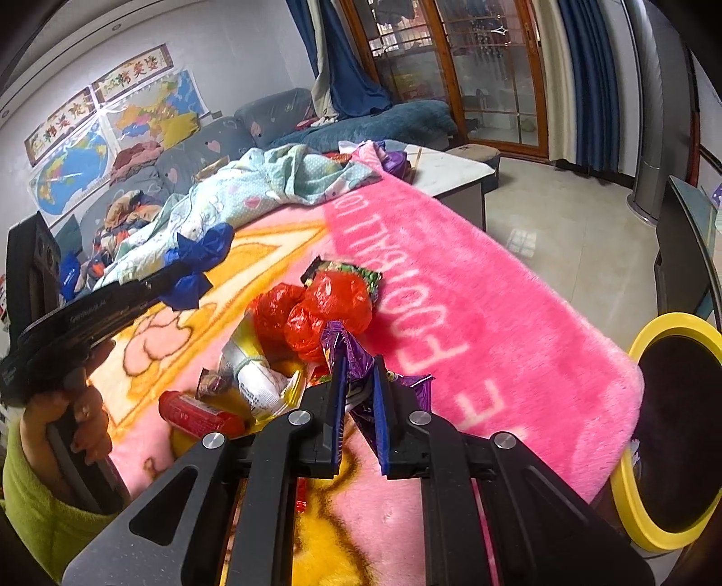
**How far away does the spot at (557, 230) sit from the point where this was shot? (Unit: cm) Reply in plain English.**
Measured from the camera, the spot at (557, 230) is 105.5cm away.

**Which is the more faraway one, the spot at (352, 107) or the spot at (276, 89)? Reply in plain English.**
Comparing the spot at (352, 107) with the spot at (276, 89), the object at greater depth is the spot at (276, 89).

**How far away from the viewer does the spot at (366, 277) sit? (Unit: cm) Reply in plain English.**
Looking through the camera, the spot at (366, 277) is about 26.2cm away.

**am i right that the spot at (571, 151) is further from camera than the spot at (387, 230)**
yes

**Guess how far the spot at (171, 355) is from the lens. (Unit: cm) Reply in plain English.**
The estimated depth of the spot at (171, 355) from the camera is 28.1cm.

